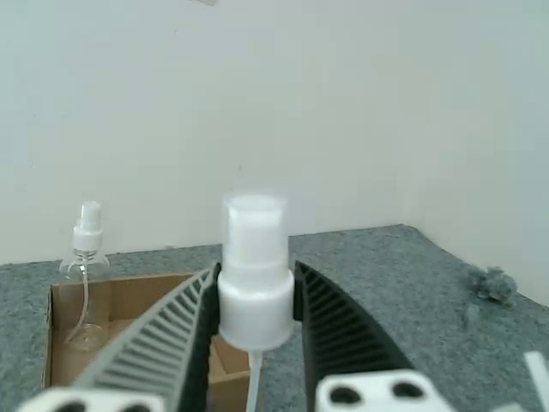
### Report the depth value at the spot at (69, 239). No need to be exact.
0.51 m

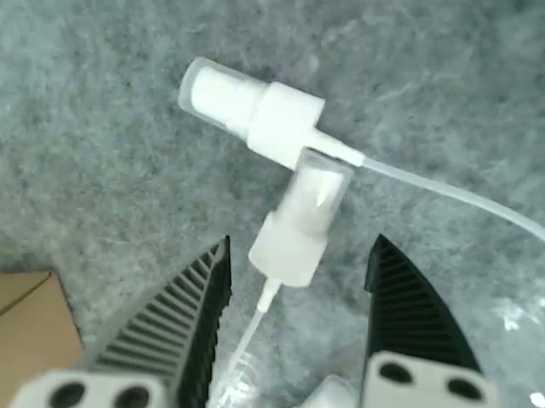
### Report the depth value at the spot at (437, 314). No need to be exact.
0.09 m

